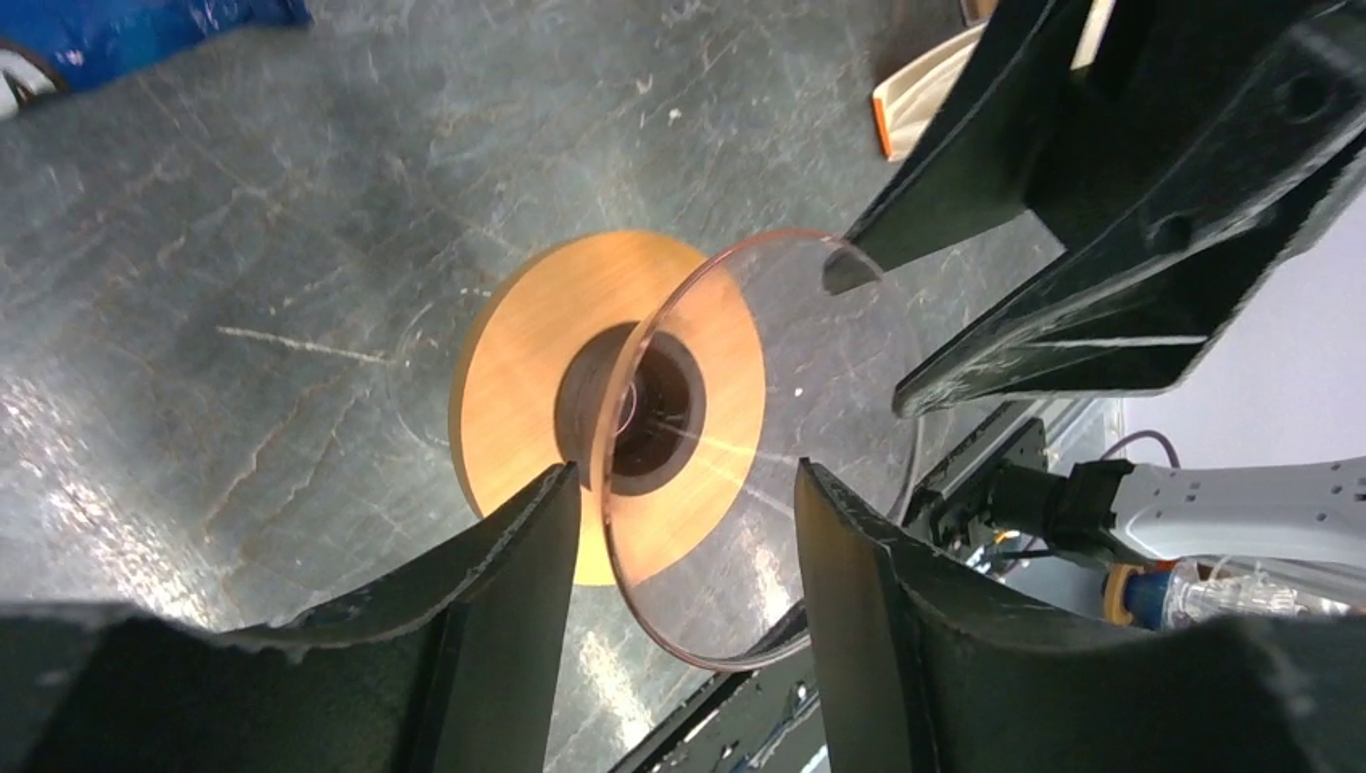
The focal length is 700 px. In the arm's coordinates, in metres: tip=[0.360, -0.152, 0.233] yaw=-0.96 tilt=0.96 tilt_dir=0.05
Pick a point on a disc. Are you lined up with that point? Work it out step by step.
Disc: at (561, 314)
Where the gripper would land if lowered straight down: (531, 425)
Offset right in the picture ≈ 0.010 m
Offset up in the picture ≈ 0.034 m
Picture right, in the arm's axes = (cos(yaw), sin(yaw)) = (cos(-0.96), sin(-0.96)) = (0.574, -0.819)
Picture up, in the arm's axes = (-sin(yaw), cos(yaw)) = (0.819, 0.574)
Move = offset right × picture right + offset up × picture up = 0.010 × (0.574, -0.819) + 0.034 × (0.819, 0.574) = (0.034, 0.011) m
Goal = tip + move = (0.360, -0.152) + (0.034, 0.011) = (0.394, -0.141) m
Distance to move = √(0.034² + 0.011²) = 0.036 m
Lined up (within 0.02 m)? 0.036 ≥ 0.02, so no
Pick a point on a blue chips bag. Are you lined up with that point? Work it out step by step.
Blue chips bag: at (73, 41)
Where the gripper would land if lowered straight down: (531, 425)
Offset right in the picture ≈ -0.105 m
Offset up in the picture ≈ 0.121 m
Picture right, in the arm's axes = (cos(yaw), sin(yaw)) = (cos(-0.96), sin(-0.96)) = (0.574, -0.819)
Picture up, in the arm's axes = (-sin(yaw), cos(yaw)) = (0.819, 0.574)
Move = offset right × picture right + offset up × picture up = -0.105 × (0.574, -0.819) + 0.121 × (0.819, 0.574) = (0.039, 0.155) m
Goal = tip + move = (0.360, -0.152) + (0.039, 0.155) = (0.399, 0.003) m
Distance to move = √(0.039² + 0.155²) = 0.160 m
Lined up (within 0.02 m)? 0.160 ≥ 0.02, so no
